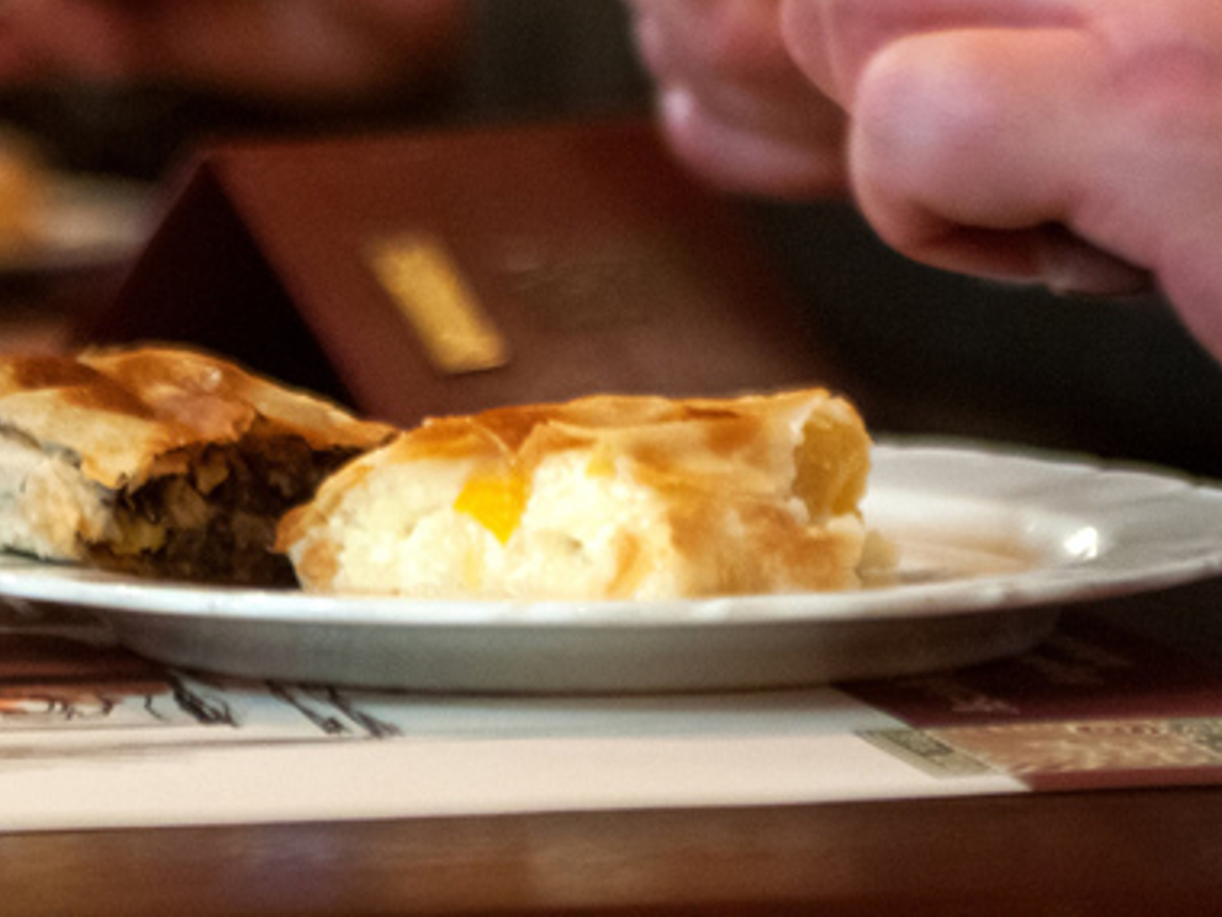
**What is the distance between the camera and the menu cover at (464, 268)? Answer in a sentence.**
The menu cover at (464, 268) appears at a camera distance of 75.1 centimeters.

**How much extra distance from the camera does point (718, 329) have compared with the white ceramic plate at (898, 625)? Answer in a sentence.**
From the viewpoint, point (718, 329) is farther than the white ceramic plate at (898, 625) by approximately 24.5 centimeters.

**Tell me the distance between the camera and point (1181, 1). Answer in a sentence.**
The camera sees point (1181, 1) at a depth of 57.4 centimeters.

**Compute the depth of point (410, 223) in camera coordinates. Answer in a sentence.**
By my estimate, point (410, 223) is 75.1 centimeters from the camera.

